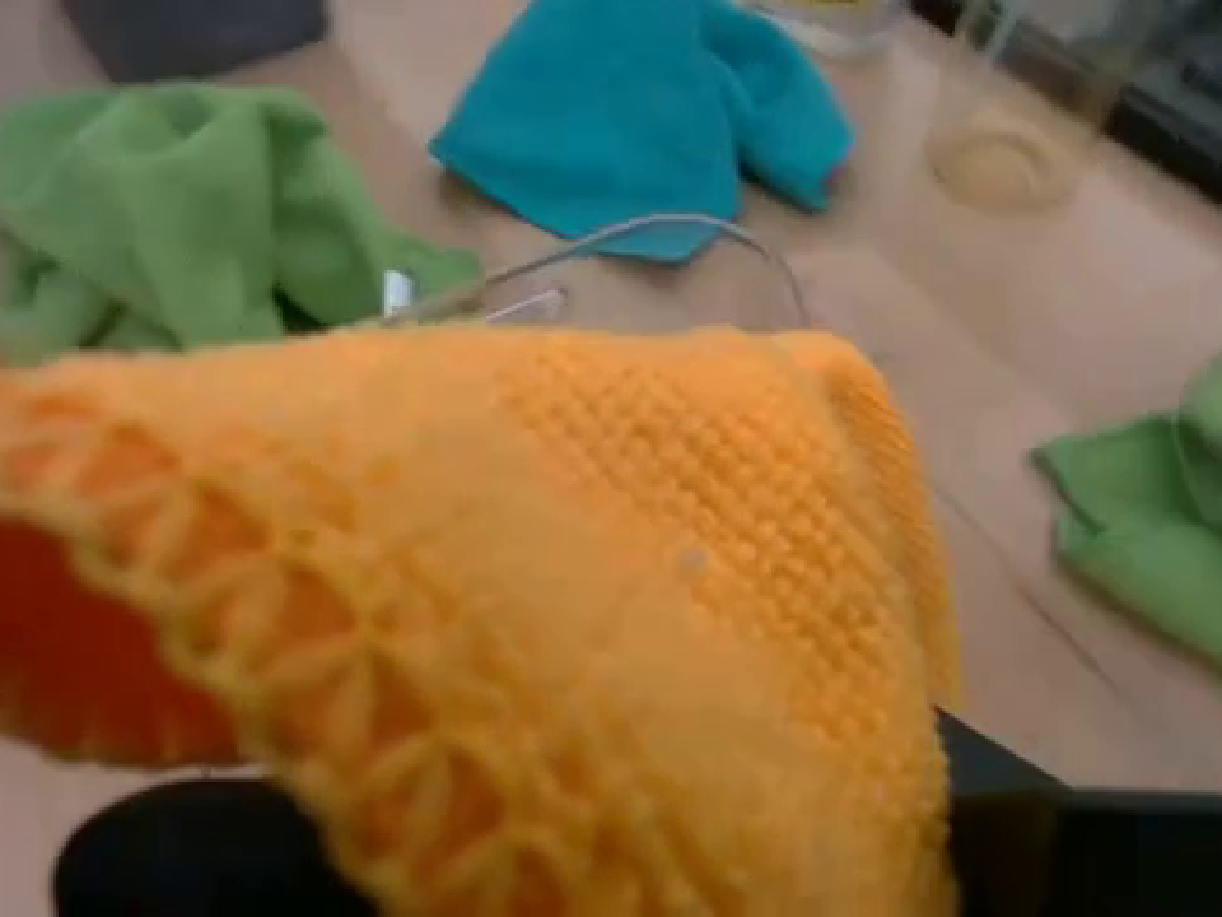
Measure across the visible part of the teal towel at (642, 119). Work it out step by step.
Physical span ≈ 17.8 cm
Opposite edges: (451, 119), (843, 119)
Span in pixels = 843 − 451 = 392 px
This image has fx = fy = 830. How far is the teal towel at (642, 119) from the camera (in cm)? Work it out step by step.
Distance from the camera = focal length × physical span ÷ span in pixels = 830 × 17.8 ÷ 392 = 37.7 cm
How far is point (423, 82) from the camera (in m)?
0.441
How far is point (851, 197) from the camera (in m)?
0.394
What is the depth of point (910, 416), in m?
0.320
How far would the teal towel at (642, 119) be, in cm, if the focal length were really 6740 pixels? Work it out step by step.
Distance from the camera = focal length × physical span ÷ span in pixels = 6740 × 17.8 ÷ 392 = 306.1 cm
